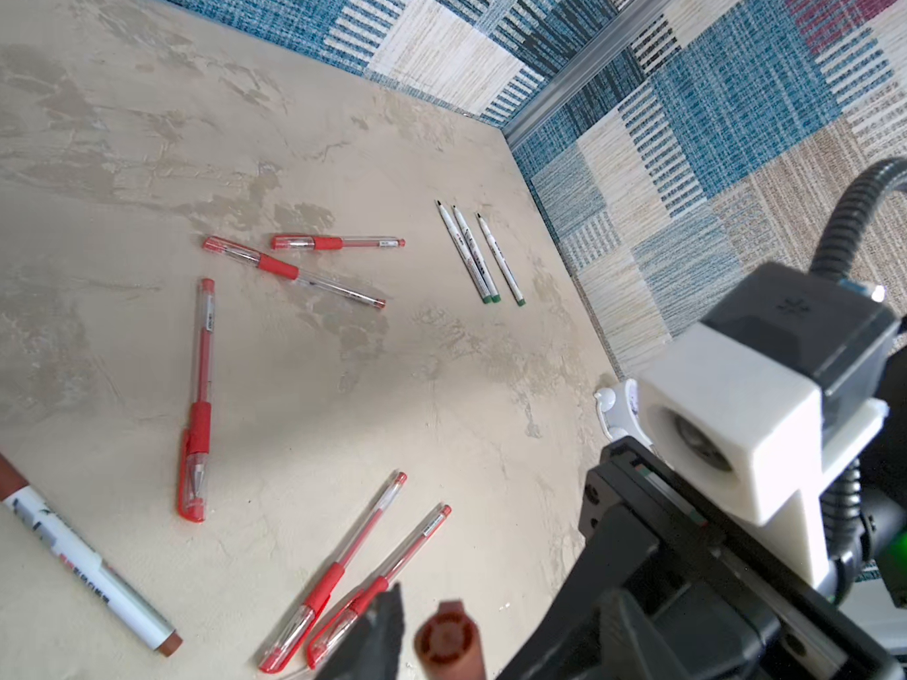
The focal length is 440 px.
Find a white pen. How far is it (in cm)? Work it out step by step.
Position in the image: (494, 247)
Edge pixels: (477, 212), (522, 305)
Apparent size = √((522 − 477)² + (305 − 212)²) = 103 px
Real size ≈ 14.0 cm
Distance from the camera = focal length × real size ÷ apparent size = 440 × 14.0 ÷ 103 = 59.8 cm
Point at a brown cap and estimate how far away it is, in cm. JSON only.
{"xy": [1, 478], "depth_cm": 20.0}
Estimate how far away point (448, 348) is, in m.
0.474
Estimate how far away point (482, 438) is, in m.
0.458
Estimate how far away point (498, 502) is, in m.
0.441
